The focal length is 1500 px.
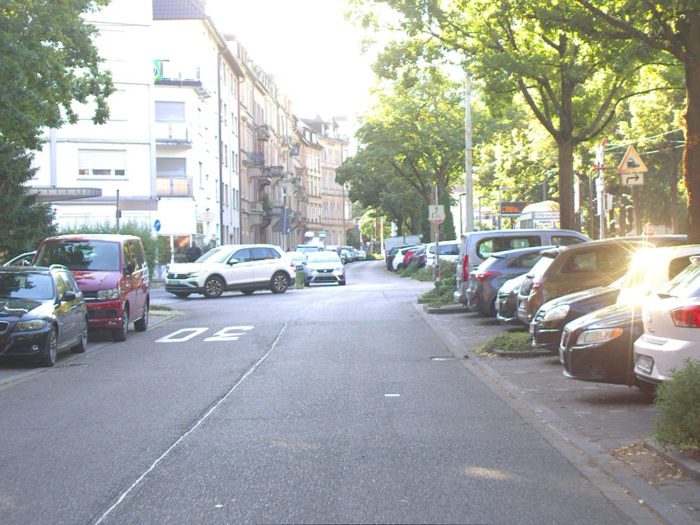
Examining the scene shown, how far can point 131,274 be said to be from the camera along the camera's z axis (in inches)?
1080

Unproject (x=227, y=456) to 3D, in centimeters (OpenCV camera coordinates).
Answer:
(-89, 140, 1089)

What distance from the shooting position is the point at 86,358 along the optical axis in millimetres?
23481

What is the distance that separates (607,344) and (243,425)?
145 inches

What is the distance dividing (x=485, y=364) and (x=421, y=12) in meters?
13.8

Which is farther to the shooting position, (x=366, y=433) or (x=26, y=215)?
(x=26, y=215)

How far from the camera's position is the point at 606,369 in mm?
14240

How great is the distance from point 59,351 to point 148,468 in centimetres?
1152

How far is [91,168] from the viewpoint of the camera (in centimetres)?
7274

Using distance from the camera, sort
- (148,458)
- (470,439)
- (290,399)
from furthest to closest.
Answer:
(290,399) → (470,439) → (148,458)

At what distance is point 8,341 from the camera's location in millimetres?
21224

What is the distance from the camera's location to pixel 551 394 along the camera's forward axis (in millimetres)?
15734

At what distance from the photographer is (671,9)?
23.7m

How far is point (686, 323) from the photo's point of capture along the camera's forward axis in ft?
38.3

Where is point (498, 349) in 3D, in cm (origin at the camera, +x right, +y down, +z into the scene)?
(223, 130, 2248)

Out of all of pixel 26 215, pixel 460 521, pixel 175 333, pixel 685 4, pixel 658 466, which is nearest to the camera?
pixel 460 521

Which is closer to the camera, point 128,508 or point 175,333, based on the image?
point 128,508

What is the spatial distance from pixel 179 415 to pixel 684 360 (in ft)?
16.3

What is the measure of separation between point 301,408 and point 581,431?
10.7 feet

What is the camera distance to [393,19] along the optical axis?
3470cm

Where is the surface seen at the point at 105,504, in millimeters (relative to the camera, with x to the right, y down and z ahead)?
(-1440, 1414, 8844)

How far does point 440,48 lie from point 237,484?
2711cm
